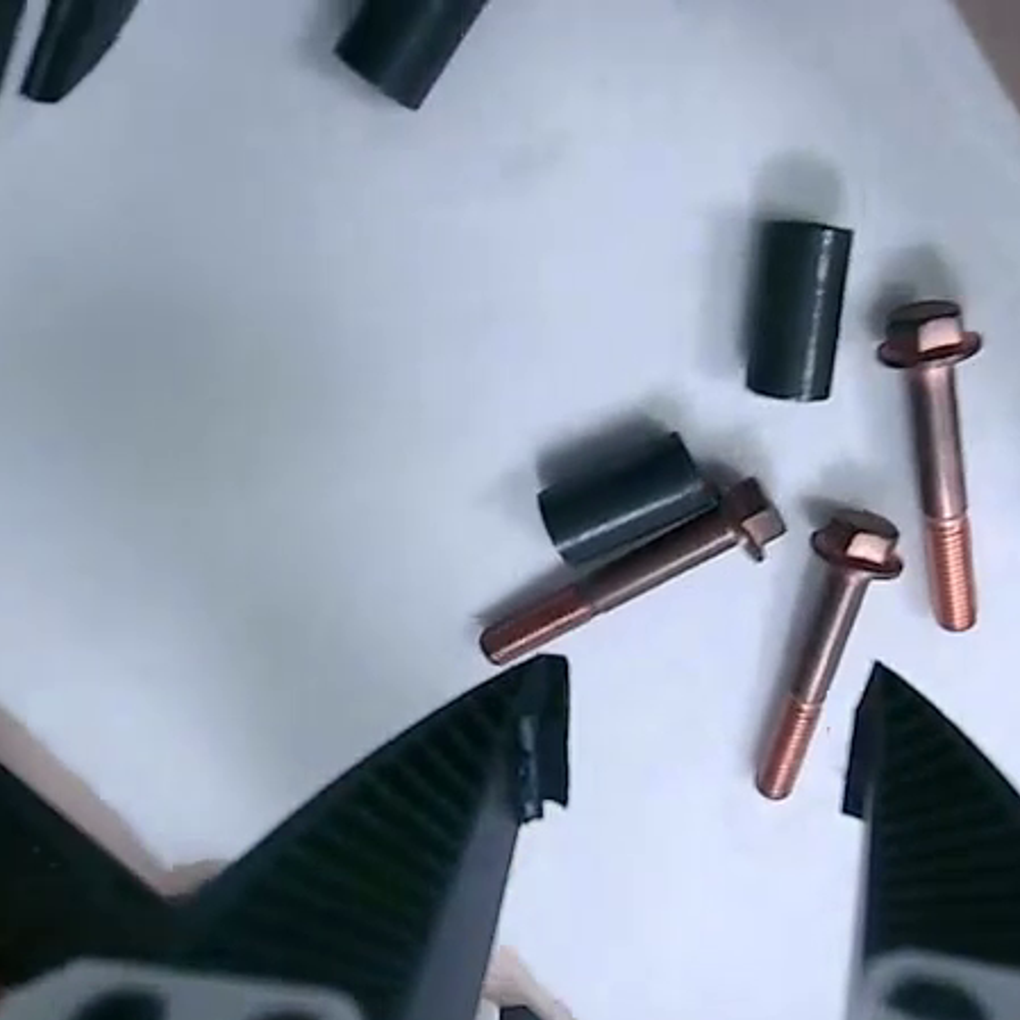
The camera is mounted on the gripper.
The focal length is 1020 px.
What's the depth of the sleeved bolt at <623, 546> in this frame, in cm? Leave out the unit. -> 21.8
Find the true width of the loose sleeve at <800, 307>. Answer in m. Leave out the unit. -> 0.018
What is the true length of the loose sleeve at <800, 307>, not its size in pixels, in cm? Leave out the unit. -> 3.3
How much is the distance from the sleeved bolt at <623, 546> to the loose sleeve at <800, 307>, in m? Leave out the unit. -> 0.062
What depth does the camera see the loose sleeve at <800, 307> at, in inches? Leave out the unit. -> 7.6
